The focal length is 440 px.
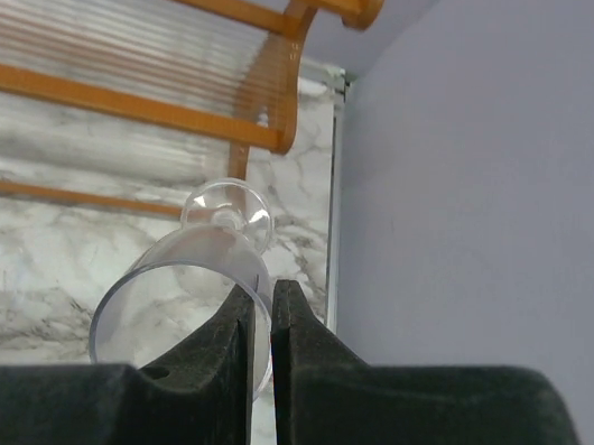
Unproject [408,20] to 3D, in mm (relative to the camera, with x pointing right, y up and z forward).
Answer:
(144, 261, 577)

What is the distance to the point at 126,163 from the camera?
49.5 cm

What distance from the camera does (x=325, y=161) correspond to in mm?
616

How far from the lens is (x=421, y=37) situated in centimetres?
56.1

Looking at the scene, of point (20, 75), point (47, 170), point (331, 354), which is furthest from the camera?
point (47, 170)

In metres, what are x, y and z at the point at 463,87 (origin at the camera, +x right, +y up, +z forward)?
(0.179, 0.145, 0.479)

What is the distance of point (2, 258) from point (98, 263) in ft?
0.28

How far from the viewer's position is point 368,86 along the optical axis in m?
0.66

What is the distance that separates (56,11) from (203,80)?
0.18 meters

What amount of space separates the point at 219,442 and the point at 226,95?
55.2 centimetres

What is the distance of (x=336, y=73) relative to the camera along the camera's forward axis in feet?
2.23

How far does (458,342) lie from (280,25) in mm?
352

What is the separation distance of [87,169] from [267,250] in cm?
22.3

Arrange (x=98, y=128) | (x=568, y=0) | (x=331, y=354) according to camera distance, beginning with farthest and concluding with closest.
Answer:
(x=98, y=128) → (x=568, y=0) → (x=331, y=354)

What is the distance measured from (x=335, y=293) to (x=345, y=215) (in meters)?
0.12

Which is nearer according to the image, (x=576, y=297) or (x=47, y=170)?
(x=576, y=297)

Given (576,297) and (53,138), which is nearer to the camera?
(576,297)

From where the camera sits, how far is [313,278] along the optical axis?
1.853 ft

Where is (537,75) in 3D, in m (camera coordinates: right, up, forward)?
(0.215, 0.131, 0.397)

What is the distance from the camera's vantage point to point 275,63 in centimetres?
43.8

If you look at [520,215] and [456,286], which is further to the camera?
[456,286]

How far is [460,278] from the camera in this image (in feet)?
1.43

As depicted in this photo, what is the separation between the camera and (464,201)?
44.8cm
